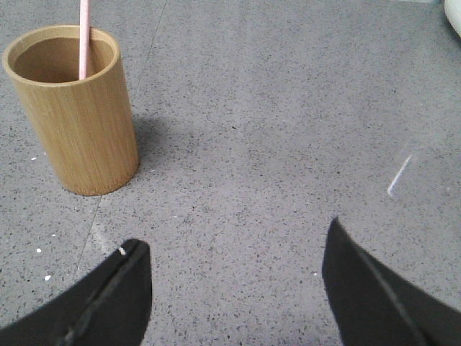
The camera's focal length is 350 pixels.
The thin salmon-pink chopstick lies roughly 0.25 m from the fingertips.
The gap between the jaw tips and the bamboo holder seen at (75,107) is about 0.20 m.
